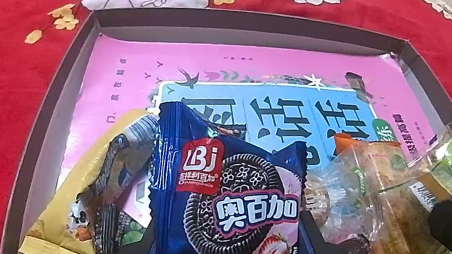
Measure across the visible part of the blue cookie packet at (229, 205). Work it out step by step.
True size ~ 5.1 cm
Edges: (150, 199), (299, 211)
Size in pixels = sqrt((299 - 150)**2 + (211 - 199)**2) = 149 px
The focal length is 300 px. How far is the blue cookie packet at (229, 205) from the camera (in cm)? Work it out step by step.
Depth = focal length * true size / size in pixels = 300 * 5.1 / 149 = 10.3 cm
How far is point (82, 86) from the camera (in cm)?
19.3
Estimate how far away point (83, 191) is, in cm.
11.6
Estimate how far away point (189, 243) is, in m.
0.092
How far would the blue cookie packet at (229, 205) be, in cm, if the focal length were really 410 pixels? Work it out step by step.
Depth = focal length * true size / size in pixels = 410 * 5.1 / 149 = 14.0 cm
